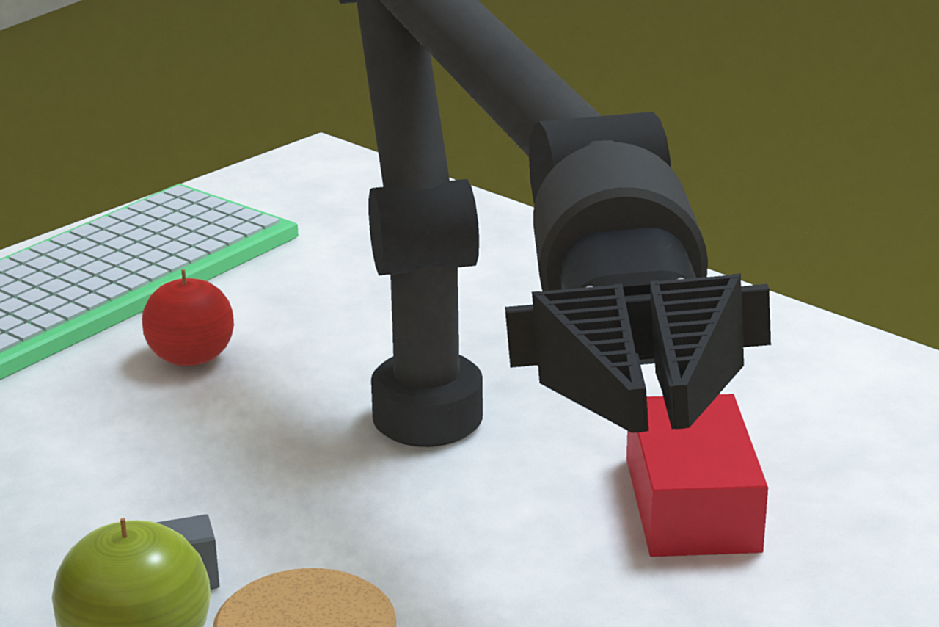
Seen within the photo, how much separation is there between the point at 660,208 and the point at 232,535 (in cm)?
38.5

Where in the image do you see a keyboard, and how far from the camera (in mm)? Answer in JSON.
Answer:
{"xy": [122, 267], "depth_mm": 1259}

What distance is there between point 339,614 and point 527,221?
711 millimetres

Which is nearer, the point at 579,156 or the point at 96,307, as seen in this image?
the point at 579,156

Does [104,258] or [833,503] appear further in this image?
[104,258]

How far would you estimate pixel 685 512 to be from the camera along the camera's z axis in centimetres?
94.8

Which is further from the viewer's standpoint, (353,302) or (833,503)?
(353,302)

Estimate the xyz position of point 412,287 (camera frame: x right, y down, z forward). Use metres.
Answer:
(-0.033, -0.015, 1.030)

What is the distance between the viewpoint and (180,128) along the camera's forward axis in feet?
12.10

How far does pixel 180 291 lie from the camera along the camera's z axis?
1.14 meters

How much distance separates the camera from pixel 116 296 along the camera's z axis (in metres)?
1.22

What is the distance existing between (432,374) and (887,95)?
2.96m

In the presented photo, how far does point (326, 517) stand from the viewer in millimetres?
998

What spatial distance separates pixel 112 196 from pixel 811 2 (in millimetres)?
1964

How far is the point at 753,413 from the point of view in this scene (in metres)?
1.10

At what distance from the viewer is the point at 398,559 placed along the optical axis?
961 millimetres

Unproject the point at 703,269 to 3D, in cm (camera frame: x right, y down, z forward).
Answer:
(9.6, -1.8, 71.7)

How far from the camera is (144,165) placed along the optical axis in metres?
3.51
